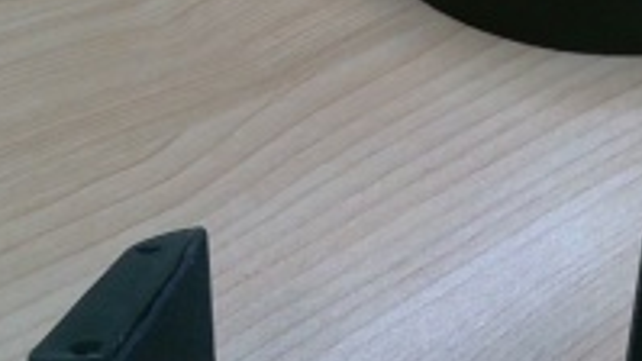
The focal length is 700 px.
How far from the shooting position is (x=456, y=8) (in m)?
0.21

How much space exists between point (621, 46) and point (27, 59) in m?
0.17

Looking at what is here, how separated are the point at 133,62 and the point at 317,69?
2.12 inches

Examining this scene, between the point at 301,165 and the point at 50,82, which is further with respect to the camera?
the point at 50,82

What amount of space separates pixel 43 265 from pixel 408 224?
84mm

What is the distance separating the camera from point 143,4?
228 millimetres

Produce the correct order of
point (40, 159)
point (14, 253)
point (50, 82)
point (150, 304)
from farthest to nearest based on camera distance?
point (50, 82) → point (40, 159) → point (14, 253) → point (150, 304)

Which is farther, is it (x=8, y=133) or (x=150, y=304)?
(x=8, y=133)

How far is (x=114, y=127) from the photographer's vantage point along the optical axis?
191 mm

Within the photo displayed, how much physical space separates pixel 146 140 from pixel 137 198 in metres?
0.02

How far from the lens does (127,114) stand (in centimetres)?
19.4

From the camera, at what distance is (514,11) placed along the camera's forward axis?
0.20 meters

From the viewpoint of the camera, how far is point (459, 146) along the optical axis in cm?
17.7

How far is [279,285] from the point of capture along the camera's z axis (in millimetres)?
153

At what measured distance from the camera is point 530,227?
15.9cm

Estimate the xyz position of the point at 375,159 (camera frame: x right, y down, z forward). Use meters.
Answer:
(0.014, -0.005, 0.176)

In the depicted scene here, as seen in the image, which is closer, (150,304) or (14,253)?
(150,304)

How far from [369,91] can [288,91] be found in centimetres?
2.2

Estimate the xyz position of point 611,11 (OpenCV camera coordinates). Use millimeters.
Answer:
(78, -45, 187)

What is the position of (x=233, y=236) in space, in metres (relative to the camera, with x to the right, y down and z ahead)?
(-0.020, 0.013, 0.163)

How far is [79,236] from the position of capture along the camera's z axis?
16.6 centimetres

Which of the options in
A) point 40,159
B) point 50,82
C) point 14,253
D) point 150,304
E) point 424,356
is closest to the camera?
point 150,304

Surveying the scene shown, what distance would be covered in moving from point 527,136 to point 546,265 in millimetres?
40
